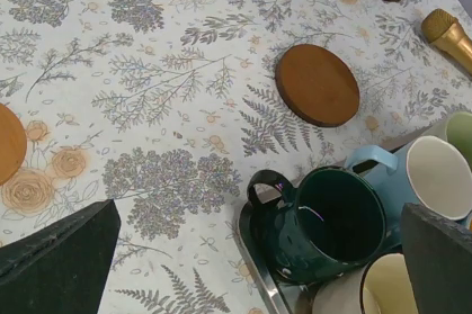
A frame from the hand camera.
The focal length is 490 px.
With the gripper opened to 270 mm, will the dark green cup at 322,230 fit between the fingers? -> Yes
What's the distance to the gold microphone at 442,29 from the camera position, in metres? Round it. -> About 0.69 m from the camera.
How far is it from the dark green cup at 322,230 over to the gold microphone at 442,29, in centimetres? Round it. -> About 39 cm apart.
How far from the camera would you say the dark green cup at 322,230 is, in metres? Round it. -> Close to 0.48 m.
